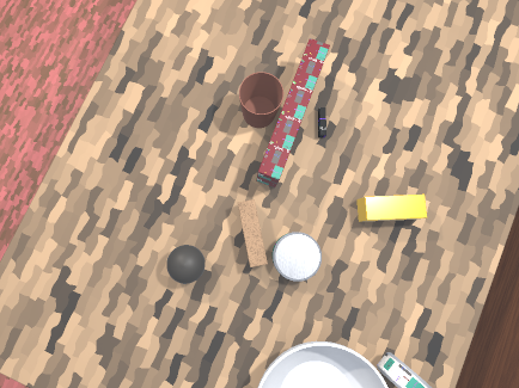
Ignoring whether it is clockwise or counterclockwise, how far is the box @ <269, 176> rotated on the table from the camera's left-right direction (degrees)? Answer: 69
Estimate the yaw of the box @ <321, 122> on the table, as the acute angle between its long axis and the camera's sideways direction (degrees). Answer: 89
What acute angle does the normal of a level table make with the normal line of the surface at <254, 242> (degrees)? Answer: 0
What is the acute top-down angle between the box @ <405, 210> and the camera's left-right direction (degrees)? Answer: 3
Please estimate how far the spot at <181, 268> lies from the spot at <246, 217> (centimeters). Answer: 13.9
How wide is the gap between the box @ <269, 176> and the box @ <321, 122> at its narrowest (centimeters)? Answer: 2.4
